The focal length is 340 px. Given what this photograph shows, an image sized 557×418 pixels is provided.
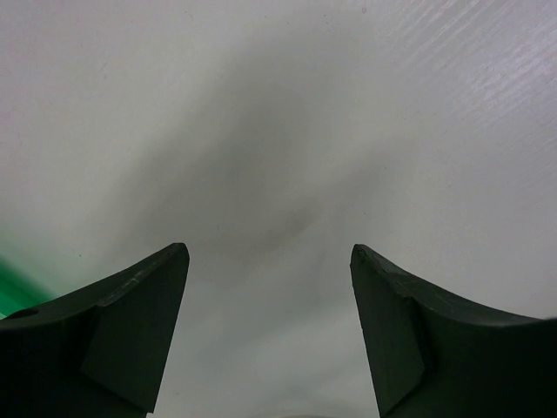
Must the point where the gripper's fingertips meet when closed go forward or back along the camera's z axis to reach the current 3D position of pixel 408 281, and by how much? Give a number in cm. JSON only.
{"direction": "back", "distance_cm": 5.1}

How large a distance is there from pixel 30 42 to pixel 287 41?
11.8 centimetres

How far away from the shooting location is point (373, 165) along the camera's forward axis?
0.536 ft

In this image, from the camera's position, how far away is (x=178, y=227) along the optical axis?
0.193 metres

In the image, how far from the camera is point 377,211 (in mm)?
175

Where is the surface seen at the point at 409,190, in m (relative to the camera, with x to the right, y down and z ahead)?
(0.063, -0.012, 0.167)

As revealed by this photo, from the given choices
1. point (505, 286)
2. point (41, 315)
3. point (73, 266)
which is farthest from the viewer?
point (73, 266)

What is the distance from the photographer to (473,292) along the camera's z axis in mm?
192

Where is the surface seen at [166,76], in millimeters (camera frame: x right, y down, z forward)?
(-52, -63, 154)

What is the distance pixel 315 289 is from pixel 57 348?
0.155 m

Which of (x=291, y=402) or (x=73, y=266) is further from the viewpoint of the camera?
(x=291, y=402)

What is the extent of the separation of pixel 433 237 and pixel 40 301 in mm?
253

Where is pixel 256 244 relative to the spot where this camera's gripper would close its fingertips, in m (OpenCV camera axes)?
(-0.008, 0.001, 0.043)

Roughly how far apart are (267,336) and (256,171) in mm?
118

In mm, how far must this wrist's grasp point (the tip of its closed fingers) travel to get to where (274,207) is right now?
37

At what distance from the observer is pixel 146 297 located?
107mm

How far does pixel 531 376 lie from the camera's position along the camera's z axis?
1.89 inches

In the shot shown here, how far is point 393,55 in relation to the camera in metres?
0.140

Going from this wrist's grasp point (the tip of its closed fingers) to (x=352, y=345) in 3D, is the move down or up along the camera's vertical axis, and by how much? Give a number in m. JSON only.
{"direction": "down", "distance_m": 0.070}

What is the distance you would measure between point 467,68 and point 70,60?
0.176 m

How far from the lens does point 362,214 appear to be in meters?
0.177

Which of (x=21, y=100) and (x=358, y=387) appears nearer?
(x=21, y=100)

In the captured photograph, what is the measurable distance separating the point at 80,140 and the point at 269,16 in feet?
0.374

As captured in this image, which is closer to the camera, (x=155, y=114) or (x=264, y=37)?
(x=264, y=37)

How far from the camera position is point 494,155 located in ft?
0.507

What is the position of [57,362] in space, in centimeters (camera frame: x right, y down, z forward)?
(-4.3, 2.9, 6.4)

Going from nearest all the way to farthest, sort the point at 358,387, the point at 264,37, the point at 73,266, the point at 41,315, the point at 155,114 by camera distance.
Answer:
the point at 41,315, the point at 264,37, the point at 155,114, the point at 73,266, the point at 358,387
